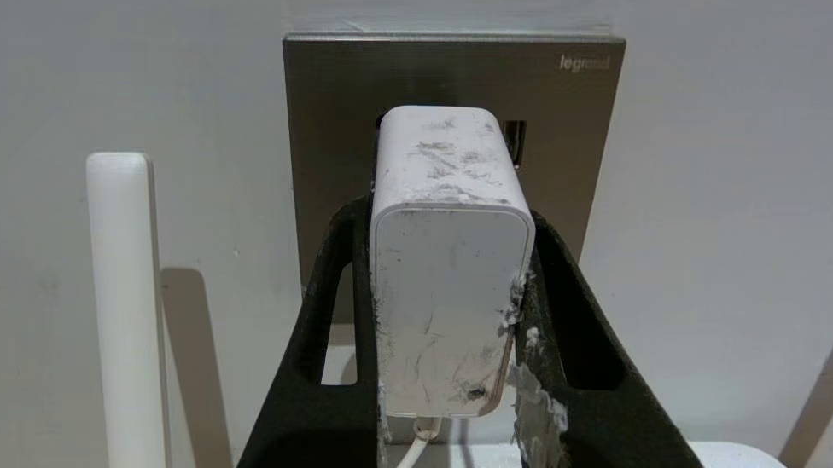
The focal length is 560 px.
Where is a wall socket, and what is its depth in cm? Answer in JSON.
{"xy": [539, 79], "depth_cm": 13.8}
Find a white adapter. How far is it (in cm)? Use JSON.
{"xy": [452, 224], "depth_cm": 9.8}
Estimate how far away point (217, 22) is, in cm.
13.6
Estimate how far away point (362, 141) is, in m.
0.144
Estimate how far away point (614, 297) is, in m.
0.185
